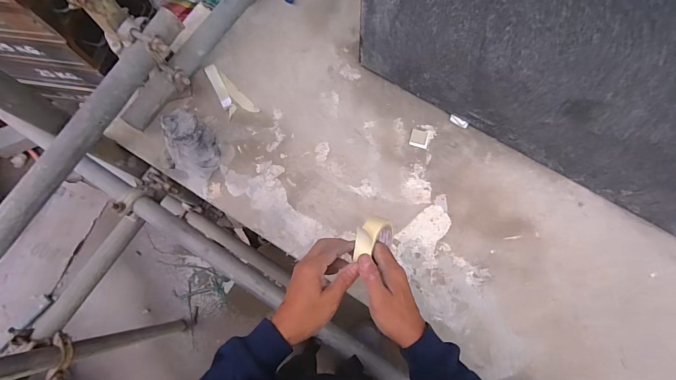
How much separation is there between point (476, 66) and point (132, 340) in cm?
116.5

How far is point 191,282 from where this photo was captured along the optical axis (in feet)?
4.700

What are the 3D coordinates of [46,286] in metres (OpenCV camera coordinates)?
(-1.215, 0.402, 1.432)

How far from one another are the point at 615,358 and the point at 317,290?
1.975 ft

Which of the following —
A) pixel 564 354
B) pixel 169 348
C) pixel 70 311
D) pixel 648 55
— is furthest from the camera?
pixel 169 348

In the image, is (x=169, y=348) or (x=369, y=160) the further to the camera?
(x=169, y=348)

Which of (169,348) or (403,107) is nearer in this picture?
(403,107)

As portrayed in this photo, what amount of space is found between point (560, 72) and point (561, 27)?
0.259 ft

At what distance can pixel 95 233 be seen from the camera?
5.027 ft

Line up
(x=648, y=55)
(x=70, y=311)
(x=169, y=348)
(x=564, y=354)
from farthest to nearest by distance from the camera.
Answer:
(x=169, y=348), (x=70, y=311), (x=564, y=354), (x=648, y=55)

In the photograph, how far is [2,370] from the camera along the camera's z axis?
65.7 cm

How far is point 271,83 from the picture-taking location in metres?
0.796

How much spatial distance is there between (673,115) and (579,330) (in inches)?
15.87

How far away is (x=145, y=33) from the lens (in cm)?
62.8

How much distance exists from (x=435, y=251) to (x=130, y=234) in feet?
2.431

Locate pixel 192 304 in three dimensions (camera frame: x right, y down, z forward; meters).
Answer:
(-0.596, 0.469, 1.409)

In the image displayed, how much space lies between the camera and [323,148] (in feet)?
2.424

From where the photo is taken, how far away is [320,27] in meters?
0.835

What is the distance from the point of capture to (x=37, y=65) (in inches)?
49.89

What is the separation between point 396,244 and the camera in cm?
68.0

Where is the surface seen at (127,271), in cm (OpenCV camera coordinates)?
(-89.3, 34.7, 145.5)

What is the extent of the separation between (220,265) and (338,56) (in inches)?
21.74

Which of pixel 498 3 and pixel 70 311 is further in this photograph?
pixel 70 311
